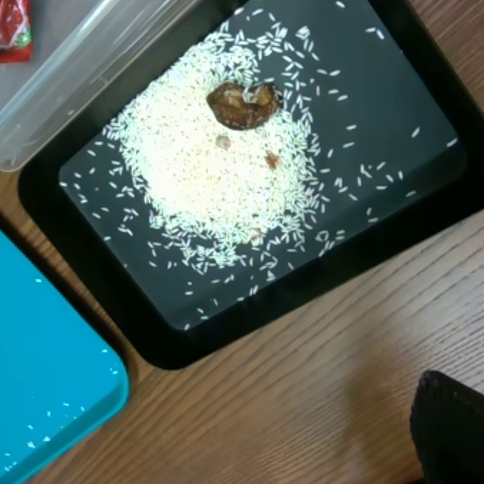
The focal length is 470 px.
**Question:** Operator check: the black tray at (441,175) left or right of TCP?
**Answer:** Right.

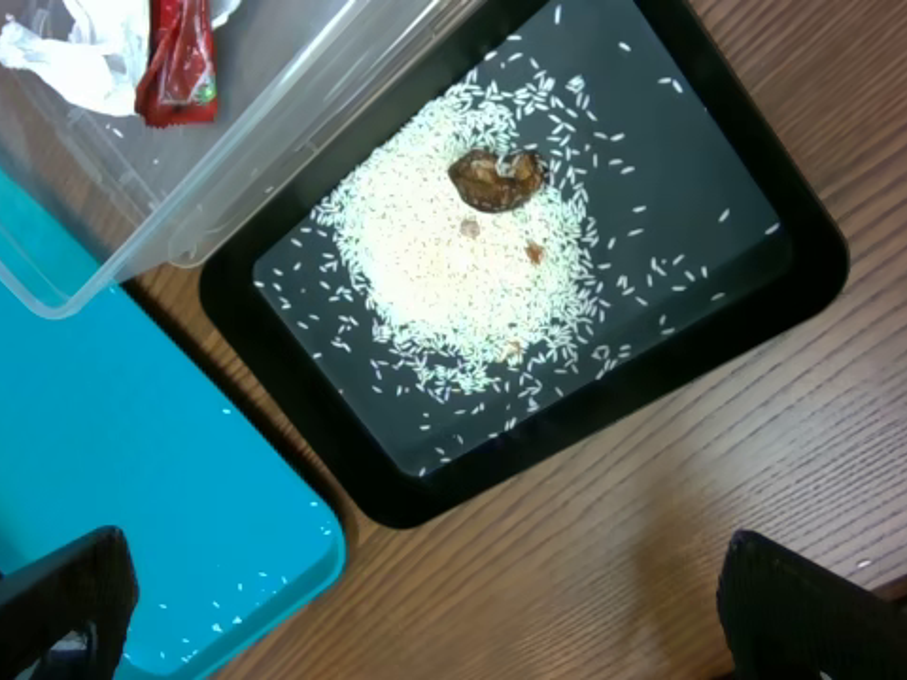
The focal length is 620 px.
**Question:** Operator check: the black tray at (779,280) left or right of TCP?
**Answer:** Right.

